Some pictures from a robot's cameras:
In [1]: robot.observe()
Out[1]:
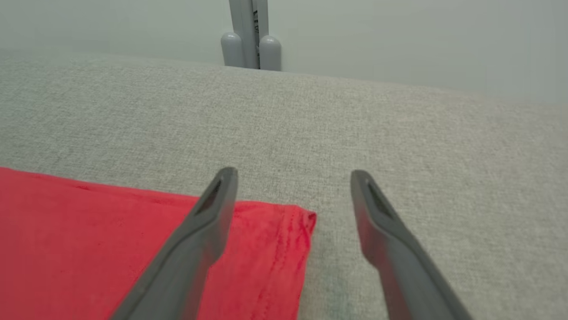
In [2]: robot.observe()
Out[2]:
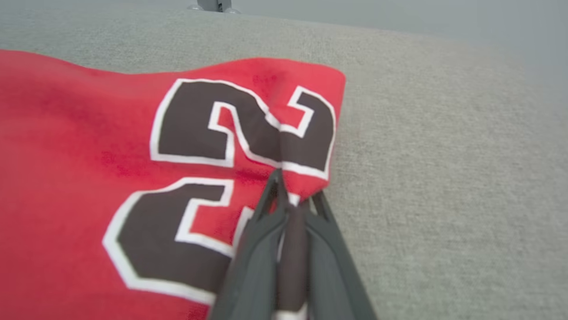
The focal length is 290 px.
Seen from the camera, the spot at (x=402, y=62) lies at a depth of twenty-two centimetres.
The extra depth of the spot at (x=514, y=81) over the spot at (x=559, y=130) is four centimetres.
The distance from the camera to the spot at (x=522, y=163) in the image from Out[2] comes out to sixteen centimetres.
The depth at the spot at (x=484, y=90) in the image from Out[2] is twenty-one centimetres.
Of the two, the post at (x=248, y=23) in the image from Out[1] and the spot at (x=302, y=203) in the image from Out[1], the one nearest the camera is the spot at (x=302, y=203) in the image from Out[1].
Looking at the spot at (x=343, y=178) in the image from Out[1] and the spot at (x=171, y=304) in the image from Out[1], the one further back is the spot at (x=343, y=178) in the image from Out[1].
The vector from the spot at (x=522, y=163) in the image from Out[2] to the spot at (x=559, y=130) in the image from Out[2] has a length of six centimetres.
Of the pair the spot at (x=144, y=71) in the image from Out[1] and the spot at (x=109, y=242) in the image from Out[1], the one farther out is the spot at (x=144, y=71) in the image from Out[1].
